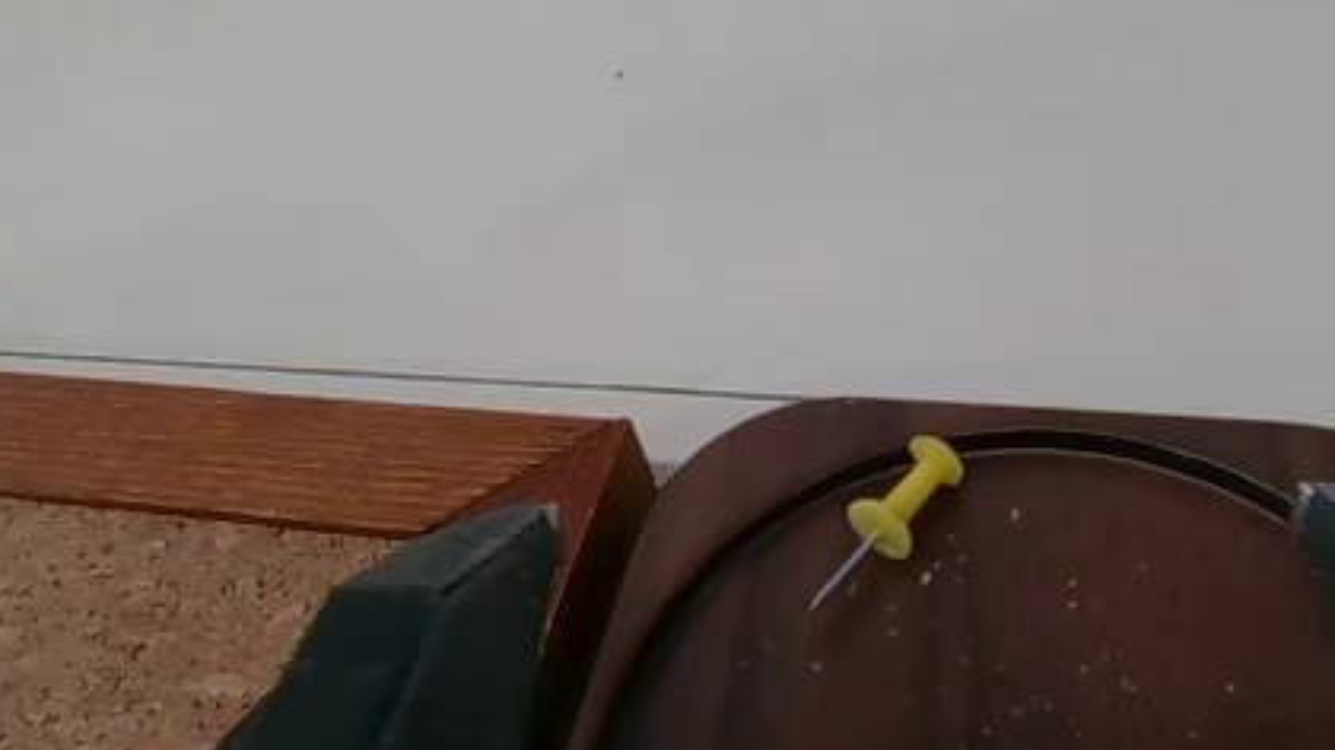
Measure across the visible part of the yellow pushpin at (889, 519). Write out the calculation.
True size ~ 2.5 cm
Edge pixels: (807, 605), (954, 451)
Apparent size = sqrt((954 - 807)**2 + (605 - 451)**2) = 213 px
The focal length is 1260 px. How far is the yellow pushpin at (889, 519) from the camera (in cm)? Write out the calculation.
Distance from the camera = focal length * true size / apparent size = 1260 * 2.5 / 213 = 14.8 cm
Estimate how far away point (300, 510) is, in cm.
15.1
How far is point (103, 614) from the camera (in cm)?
14.6
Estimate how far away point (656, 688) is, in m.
0.138
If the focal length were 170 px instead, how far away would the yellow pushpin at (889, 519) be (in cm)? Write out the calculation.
Distance from the camera = focal length * true size / apparent size = 170 * 2.5 / 213 = 2.0 cm
